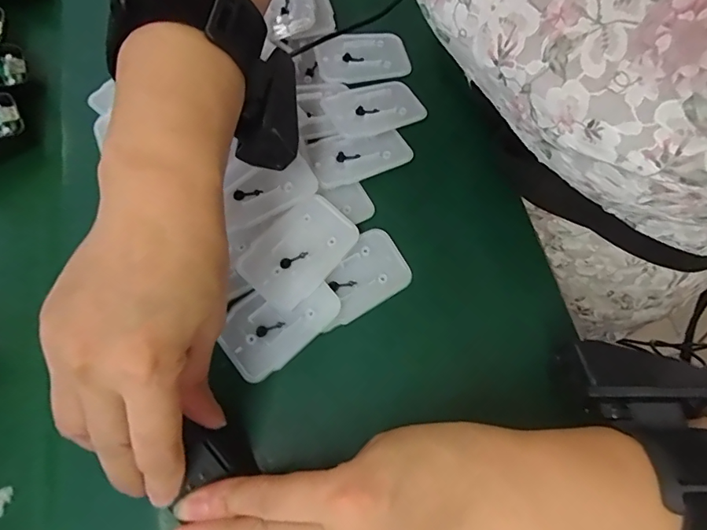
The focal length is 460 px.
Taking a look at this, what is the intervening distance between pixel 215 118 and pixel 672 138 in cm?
17.6

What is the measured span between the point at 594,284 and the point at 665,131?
0.240 meters

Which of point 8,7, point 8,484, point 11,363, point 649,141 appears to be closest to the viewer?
point 649,141

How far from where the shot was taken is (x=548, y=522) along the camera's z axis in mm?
182

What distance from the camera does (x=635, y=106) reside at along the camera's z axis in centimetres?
16.5

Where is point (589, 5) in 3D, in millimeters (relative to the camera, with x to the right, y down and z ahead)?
(88, -97, 172)

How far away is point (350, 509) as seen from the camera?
0.179 meters

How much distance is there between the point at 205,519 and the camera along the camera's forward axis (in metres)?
0.208

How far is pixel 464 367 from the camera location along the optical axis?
280 millimetres

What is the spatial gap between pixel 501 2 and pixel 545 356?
0.187 metres

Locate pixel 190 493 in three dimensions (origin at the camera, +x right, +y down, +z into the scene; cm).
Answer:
(-7.5, 10.5, 21.2)

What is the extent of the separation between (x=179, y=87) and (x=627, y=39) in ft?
0.561

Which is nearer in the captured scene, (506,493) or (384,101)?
(506,493)

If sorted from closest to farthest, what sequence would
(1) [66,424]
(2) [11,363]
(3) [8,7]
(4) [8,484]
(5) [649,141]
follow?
(5) [649,141], (1) [66,424], (4) [8,484], (2) [11,363], (3) [8,7]

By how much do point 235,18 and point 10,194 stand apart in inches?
9.06

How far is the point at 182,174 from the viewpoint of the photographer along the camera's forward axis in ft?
0.620

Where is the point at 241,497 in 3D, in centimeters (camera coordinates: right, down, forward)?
(-5.0, 10.3, 20.4)

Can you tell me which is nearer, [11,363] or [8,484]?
[8,484]

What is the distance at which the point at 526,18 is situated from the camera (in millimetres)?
192

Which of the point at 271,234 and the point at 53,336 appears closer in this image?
the point at 53,336

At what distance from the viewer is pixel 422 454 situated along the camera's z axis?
19.4 cm

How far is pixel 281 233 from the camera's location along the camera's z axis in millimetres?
277
